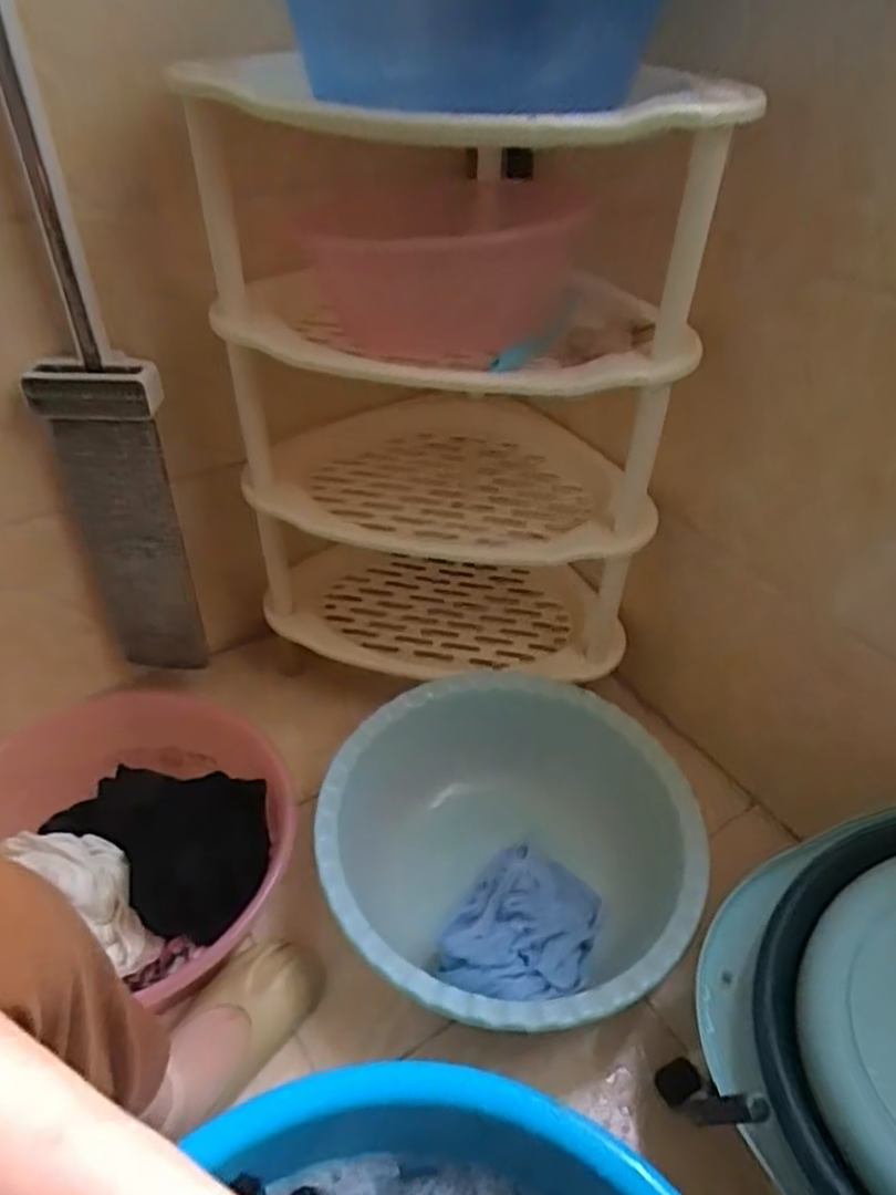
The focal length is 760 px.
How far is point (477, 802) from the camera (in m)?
0.73
